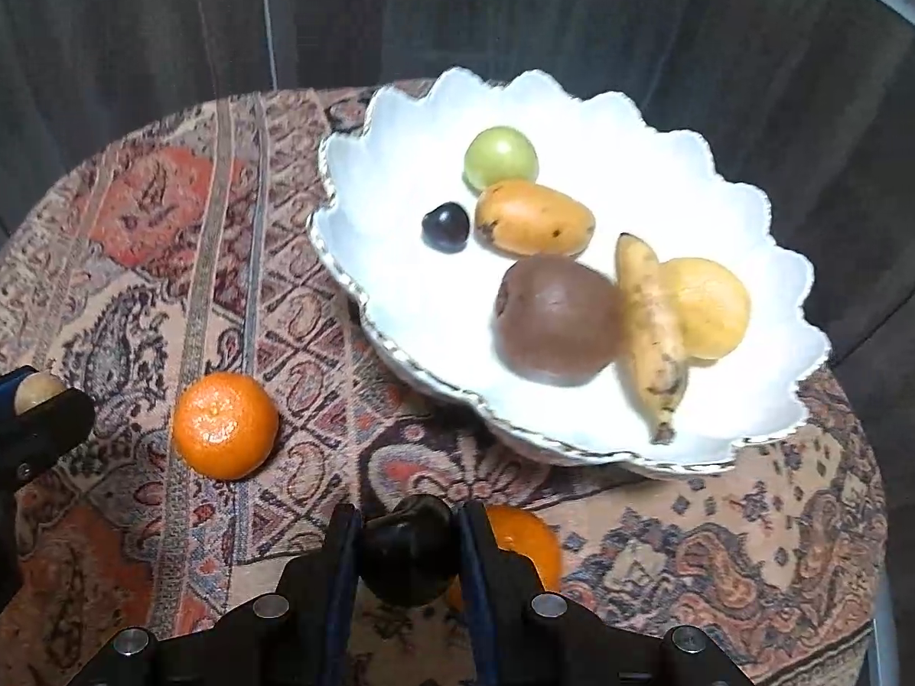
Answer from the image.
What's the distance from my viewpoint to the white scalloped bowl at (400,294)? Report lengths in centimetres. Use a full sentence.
Measured from the camera, the white scalloped bowl at (400,294) is 23.2 centimetres away.
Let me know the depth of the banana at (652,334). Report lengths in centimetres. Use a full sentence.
Seen from the camera, the banana at (652,334) lies at a depth of 19.5 centimetres.
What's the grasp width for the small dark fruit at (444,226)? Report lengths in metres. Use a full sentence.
To grasp the small dark fruit at (444,226), the gripper must open about 0.026 metres.
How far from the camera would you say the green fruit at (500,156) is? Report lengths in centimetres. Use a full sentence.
The green fruit at (500,156) has a depth from the camera of 25.2 centimetres.
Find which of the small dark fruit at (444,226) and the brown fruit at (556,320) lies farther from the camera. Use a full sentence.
Comparing how far the small dark fruit at (444,226) and the brown fruit at (556,320) are from the camera, the farther is the small dark fruit.
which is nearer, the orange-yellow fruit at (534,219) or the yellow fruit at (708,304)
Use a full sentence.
Looking at the orange-yellow fruit at (534,219) and the yellow fruit at (708,304), what sits nearer the lens is the yellow fruit.
